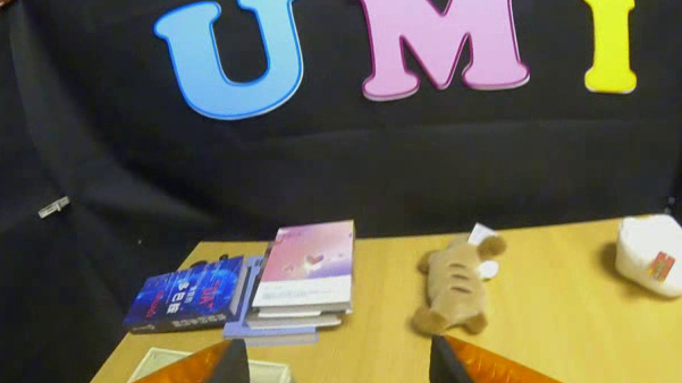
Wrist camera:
How far does the white shoe at column 658, row 255 lie from the point of view of this shot? -> The camera sees the white shoe at column 658, row 255 at a depth of 17.3 inches.
The spot at column 133, row 282 and the spot at column 506, row 164: which is further from the camera? -> For the spot at column 133, row 282 versus the spot at column 506, row 164, the deeper object is the spot at column 133, row 282.
Tell me which of the spot at column 358, row 14 and the spot at column 415, row 260 is more distant from the lens. -> In this photo, of the spot at column 358, row 14 and the spot at column 415, row 260, the more distant one is the spot at column 415, row 260.
Give me the range from the camera to the spot at column 67, row 107. -> The spot at column 67, row 107 appears at a camera distance of 31.4 inches.
Can you tell how far the spot at column 505, row 79 is from the camera? -> The scene depth at the spot at column 505, row 79 is 27.4 inches.
Could you estimate how far the spot at column 161, row 280 is from the camera? -> Along the camera's viewing axis, the spot at column 161, row 280 is 28.8 inches out.
